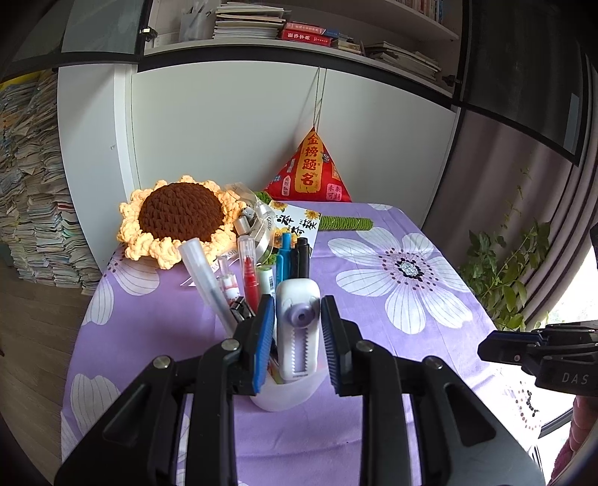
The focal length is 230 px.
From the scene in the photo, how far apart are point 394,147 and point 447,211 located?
0.382 meters

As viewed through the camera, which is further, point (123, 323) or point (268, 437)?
point (123, 323)

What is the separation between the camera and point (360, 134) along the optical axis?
2.012 feet

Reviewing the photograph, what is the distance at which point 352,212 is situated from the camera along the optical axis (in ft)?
1.544

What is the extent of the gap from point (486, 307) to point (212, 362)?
2.375 feet

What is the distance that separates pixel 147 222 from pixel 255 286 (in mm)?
224

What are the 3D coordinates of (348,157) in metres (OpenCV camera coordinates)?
(0.147, -0.263, 0.654)

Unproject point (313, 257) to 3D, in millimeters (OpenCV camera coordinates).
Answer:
(20, 19, 342)

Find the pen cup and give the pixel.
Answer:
(284, 393)

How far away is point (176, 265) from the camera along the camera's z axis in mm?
288

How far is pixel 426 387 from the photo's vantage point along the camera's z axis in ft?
0.190

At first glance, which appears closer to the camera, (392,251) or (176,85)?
(392,251)

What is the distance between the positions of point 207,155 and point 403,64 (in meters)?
0.753

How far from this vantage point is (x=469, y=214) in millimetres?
691

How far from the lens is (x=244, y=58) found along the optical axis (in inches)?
16.79

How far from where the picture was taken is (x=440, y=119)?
612 millimetres

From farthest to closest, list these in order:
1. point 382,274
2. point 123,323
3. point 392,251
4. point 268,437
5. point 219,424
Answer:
point 392,251 → point 382,274 → point 123,323 → point 268,437 → point 219,424

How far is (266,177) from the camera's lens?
2.098 ft
